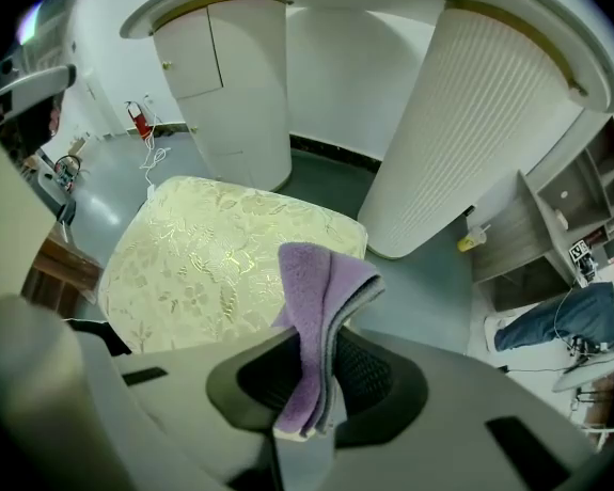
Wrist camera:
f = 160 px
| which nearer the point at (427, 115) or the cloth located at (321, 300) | The cloth located at (321, 300) |
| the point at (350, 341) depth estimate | 8.0cm |
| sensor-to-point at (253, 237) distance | 16.0cm |
